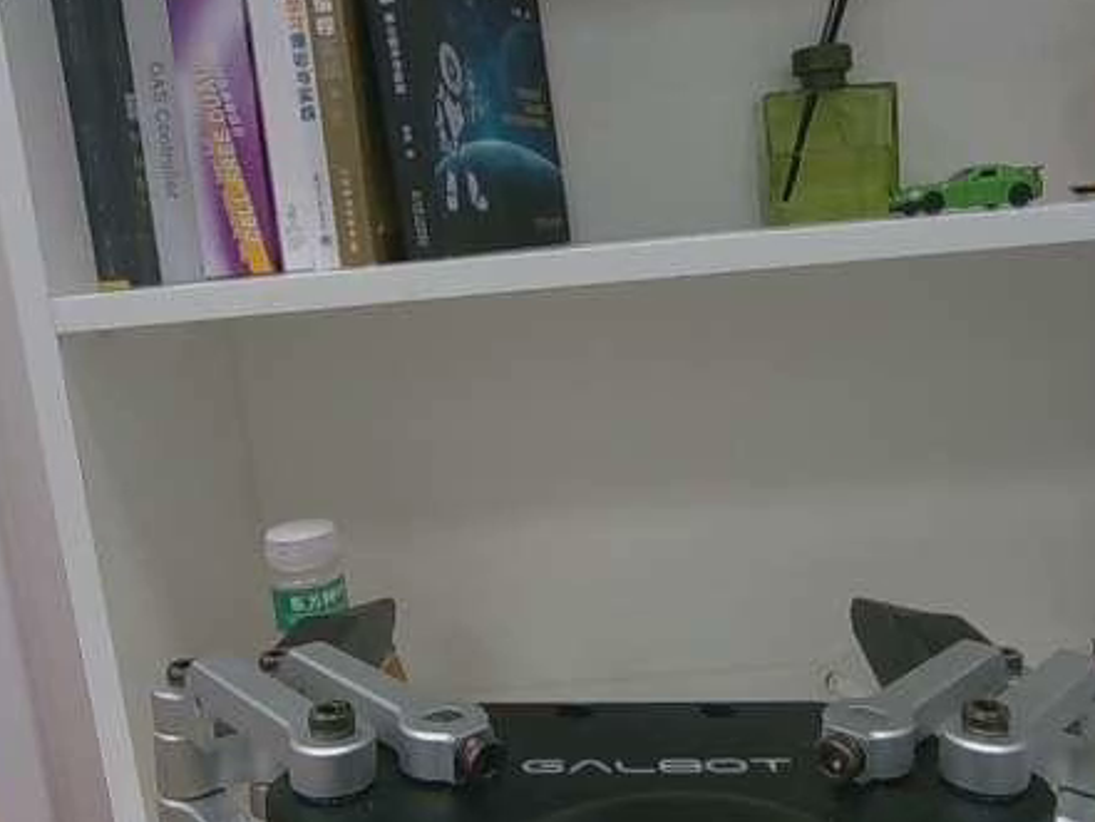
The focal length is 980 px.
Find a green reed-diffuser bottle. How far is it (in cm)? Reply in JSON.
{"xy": [833, 155], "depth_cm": 66.5}
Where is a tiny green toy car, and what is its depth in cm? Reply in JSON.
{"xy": [986, 187], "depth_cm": 50.6}
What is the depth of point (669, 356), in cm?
72.5
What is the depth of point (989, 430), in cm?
73.1
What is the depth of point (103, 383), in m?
0.530
